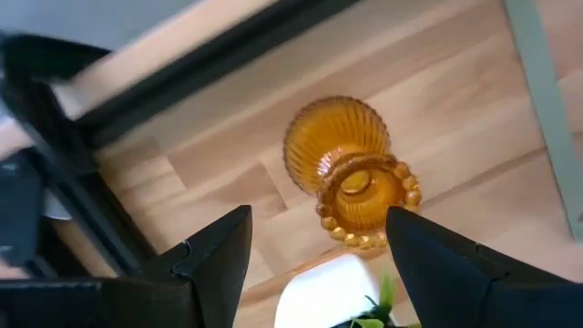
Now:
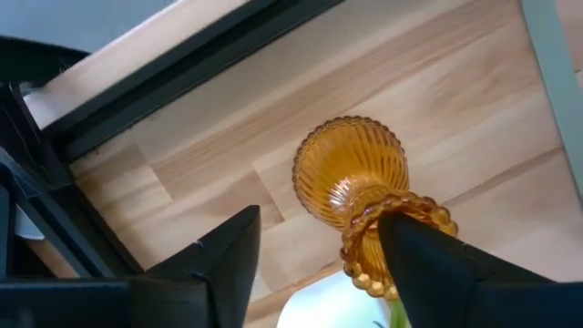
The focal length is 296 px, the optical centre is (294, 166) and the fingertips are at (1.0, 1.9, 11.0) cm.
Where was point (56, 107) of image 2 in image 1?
[84, 99]
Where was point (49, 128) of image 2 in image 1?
[78, 119]
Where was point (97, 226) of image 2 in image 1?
[116, 210]
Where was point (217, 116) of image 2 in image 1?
[227, 112]
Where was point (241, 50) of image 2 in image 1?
[250, 54]
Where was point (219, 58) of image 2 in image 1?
[231, 61]
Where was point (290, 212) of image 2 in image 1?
[293, 202]
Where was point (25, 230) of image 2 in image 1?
[53, 212]
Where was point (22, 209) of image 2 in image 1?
[52, 192]
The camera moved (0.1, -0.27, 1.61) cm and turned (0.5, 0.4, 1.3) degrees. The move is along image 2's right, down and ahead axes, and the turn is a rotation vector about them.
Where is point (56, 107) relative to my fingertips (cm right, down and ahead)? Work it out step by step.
In image 1: (84, 99)
Lens distortion: small
With the camera's turn undone = (84, 99) rotated by (-0.5, -0.4, -1.3) degrees = (80, 106)
Parallax in x = 80 - 56 = 24 px
Pixels from centre = 80 - 294 = -214 px
Depth = (focal length × move right - pixels from centre × move ahead) / parallax = (296 × 0.1 - (-214) × 1.61) / 24 = (29.6 - (-344.54)) / 24 = 374.14 / 24 = 15.6 cm
Right of the camera ≈ -12.7 cm
Down from the camera ≈ -3.2 cm
Offset = (right, down, depth) - fingertips = (-12.7, -3.2, 15.6) - (1.0, 1.9, 11.0) = (-13.7, -5.1, 4.6) cm
Between the fingers? no
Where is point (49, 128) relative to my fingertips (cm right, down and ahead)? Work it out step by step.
In image 1: (78, 119)
Lens distortion: small
With the camera's turn undone = (78, 119) rotated by (-0.5, -0.4, -1.3) degrees = (74, 126)
Parallax in x = 74 - 49 = 25 px
Pixels from centre = 74 - 294 = -220 px
Depth = (focal length × move right - pixels from centre × move ahead) / parallax = (296 × 0.1 - (-220) × 1.61) / 25 = (29.6 - (-354.2)) / 25 = 383.8 / 25 = 15.4 cm
Right of the camera ≈ -12.9 cm
Down from the camera ≈ -2.0 cm
Offset = (right, down, depth) - fingertips = (-12.9, -2.0, 15.4) - (1.0, 1.9, 11.0) = (-13.9, -3.9, 4.4) cm
Between the fingers? no
